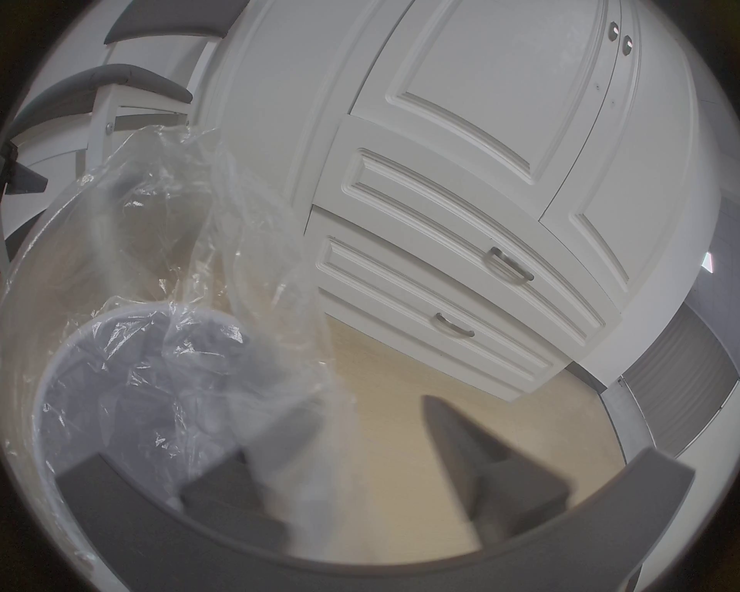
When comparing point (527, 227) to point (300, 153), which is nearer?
point (527, 227)

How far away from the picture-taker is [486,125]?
0.782ft

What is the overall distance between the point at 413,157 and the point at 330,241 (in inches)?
9.09

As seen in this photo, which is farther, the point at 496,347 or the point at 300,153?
the point at 496,347

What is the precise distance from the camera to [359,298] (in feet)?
1.544

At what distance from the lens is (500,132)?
0.237 m

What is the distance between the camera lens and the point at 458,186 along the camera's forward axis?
0.961 ft

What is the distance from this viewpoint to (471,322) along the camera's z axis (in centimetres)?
43.0

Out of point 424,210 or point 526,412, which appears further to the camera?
point 526,412

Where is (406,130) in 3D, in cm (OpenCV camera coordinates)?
(6.0, -27.9, 27.5)

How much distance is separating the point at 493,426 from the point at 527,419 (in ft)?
0.721

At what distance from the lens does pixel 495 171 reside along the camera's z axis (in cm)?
27.2

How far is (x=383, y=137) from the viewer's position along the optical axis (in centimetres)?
28.2

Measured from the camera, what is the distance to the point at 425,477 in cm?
29.9

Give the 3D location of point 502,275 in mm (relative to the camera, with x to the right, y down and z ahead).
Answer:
(256, -41, 345)

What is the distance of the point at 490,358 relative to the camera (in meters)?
0.465

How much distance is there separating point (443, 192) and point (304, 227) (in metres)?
0.289

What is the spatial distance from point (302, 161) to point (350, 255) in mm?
220

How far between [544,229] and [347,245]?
388 millimetres

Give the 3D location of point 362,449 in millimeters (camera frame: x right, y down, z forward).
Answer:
(-14, 273, 304)

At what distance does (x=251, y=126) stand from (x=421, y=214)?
1.370 ft

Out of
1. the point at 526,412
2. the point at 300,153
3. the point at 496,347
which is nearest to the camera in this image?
the point at 300,153

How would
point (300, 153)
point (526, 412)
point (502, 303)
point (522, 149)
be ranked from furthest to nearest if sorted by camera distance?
1. point (526, 412)
2. point (502, 303)
3. point (300, 153)
4. point (522, 149)
